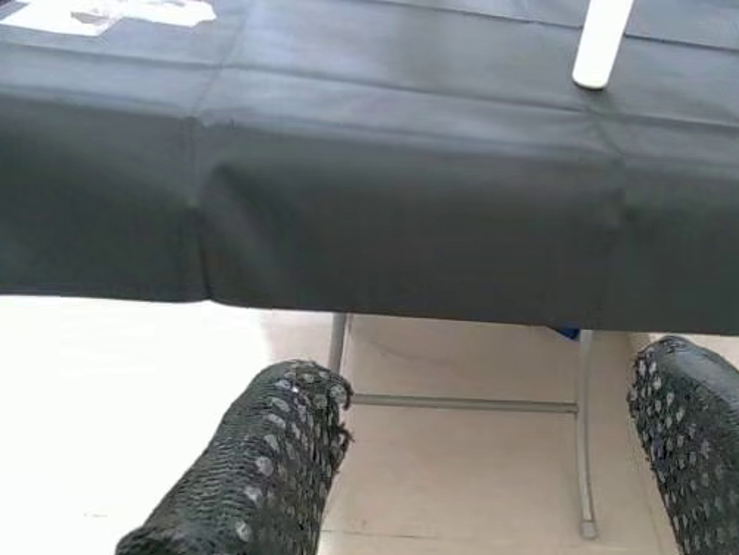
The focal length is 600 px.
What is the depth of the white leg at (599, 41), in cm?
41.1
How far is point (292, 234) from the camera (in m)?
0.327
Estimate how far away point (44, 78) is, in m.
0.316
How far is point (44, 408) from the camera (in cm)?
95.9
